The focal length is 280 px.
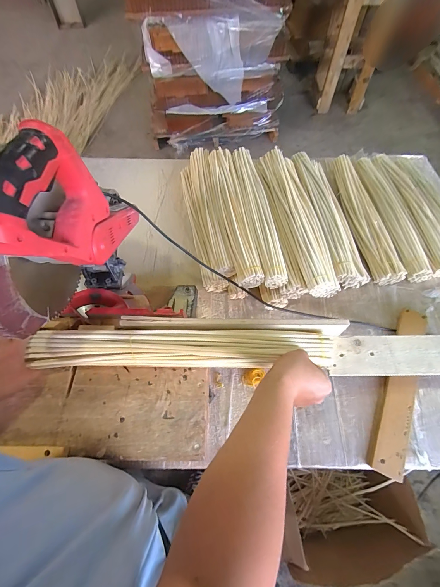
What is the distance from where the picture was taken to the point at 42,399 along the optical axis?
51.0cm

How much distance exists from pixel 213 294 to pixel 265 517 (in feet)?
1.812

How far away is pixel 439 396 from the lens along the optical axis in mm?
618

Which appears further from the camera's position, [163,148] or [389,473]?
[163,148]

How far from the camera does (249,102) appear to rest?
198.7 centimetres

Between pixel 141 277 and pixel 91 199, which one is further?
pixel 141 277

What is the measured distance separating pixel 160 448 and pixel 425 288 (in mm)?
764

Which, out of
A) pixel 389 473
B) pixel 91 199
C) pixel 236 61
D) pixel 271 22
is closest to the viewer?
pixel 91 199

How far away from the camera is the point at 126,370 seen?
1.766 ft

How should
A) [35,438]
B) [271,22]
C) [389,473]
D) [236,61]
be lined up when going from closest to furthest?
[35,438]
[389,473]
[271,22]
[236,61]

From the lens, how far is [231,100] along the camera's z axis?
1952 mm

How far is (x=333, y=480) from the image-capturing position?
3.363 ft

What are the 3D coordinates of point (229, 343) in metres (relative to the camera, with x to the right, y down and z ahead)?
(0.018, 0.090, 0.497)

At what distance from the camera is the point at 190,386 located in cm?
52.3

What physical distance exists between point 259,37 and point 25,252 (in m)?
2.026

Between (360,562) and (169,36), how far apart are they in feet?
8.168

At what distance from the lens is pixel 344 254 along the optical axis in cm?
71.5

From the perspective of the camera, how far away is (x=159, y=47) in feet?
5.556

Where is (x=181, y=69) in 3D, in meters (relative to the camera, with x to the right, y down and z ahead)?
(-0.248, -1.458, 1.796)

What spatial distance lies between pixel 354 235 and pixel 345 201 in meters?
0.118

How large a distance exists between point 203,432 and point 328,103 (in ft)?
9.057

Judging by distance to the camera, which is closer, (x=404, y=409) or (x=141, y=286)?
(x=404, y=409)

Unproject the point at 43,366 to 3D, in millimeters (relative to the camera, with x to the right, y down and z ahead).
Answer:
(-317, 130, 495)
